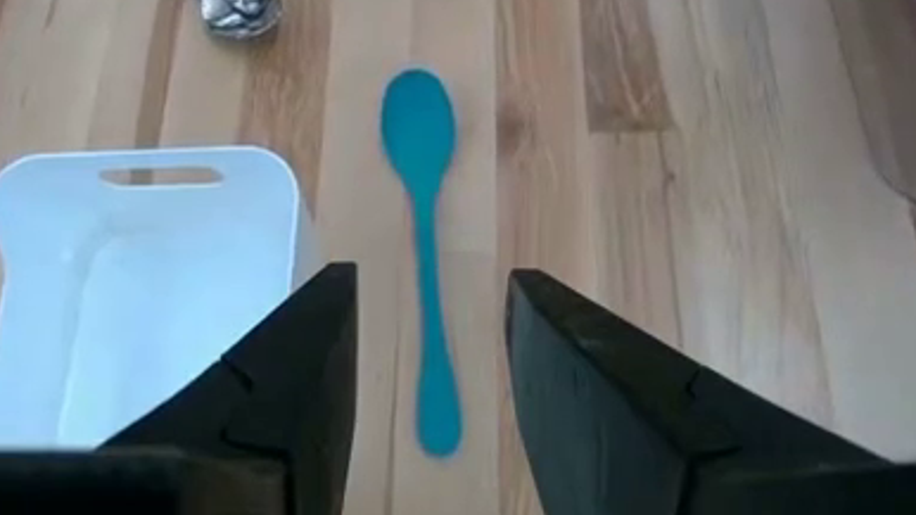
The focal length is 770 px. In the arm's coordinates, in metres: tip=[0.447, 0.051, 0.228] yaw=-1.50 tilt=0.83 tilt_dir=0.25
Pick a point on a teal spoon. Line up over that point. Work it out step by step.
Teal spoon: at (418, 129)
Where the gripper would land: (493, 459)
Offset right in the picture ≈ -0.026 m
Offset up in the picture ≈ 0.151 m
Picture right, in the arm's axes = (cos(yaw), sin(yaw)) = (cos(-1.50), sin(-1.50)) = (0.071, -0.997)
Picture up, in the arm's axes = (-sin(yaw), cos(yaw)) = (0.997, 0.071)
Move = offset right × picture right + offset up × picture up = -0.026 × (0.071, -0.997) + 0.151 × (0.997, 0.071) = (0.149, 0.037) m
Goal = tip + move = (0.447, 0.051) + (0.149, 0.037) = (0.596, 0.088) m
Length of the move = √(0.149² + 0.037²) = 0.154 m
Lined up before the move (within 0.02 m)? 0.154 ≥ 0.02, so no
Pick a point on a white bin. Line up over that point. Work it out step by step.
White bin: at (155, 266)
Where the gripper would land: (493, 459)
Offset right in the picture ≈ -0.160 m
Offset up in the picture ≈ 0.091 m
Picture right, in the arm's axes = (cos(yaw), sin(yaw)) = (cos(-1.50), sin(-1.50)) = (0.071, -0.997)
Picture up, in the arm's axes = (-sin(yaw), cos(yaw)) = (0.997, 0.071)
Move = offset right × picture right + offset up × picture up = -0.160 × (0.071, -0.997) + 0.091 × (0.997, 0.071) = (0.079, 0.166) m
Goal = tip + move = (0.447, 0.051) + (0.079, 0.166) = (0.526, 0.217) m
Length of the move = √(0.079² + 0.166²) = 0.184 m
Lined up before the move (within 0.02 m)? 0.184 ≥ 0.02, so no
